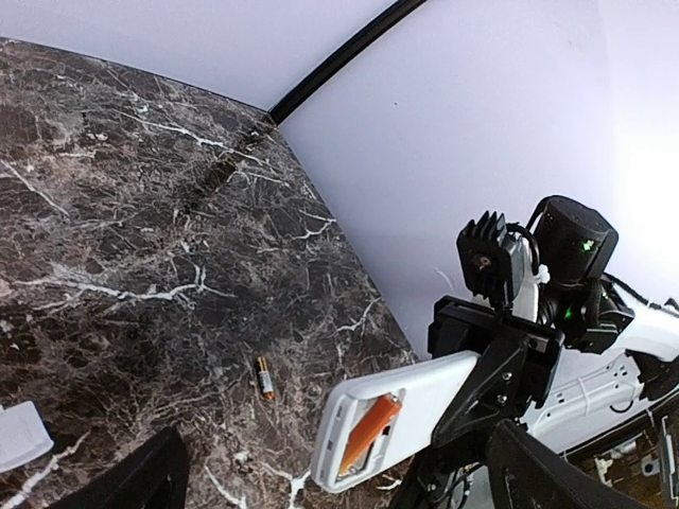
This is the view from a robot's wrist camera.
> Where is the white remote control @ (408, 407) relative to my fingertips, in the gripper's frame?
right 0.034 metres, down 0.042 metres and forward 0.053 metres
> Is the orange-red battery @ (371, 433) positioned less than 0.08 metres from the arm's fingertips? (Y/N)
Y
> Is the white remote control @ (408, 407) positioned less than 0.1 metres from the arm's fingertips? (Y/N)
Y
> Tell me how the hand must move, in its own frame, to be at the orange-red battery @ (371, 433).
right 0.014 metres, down 0.037 metres and forward 0.034 metres
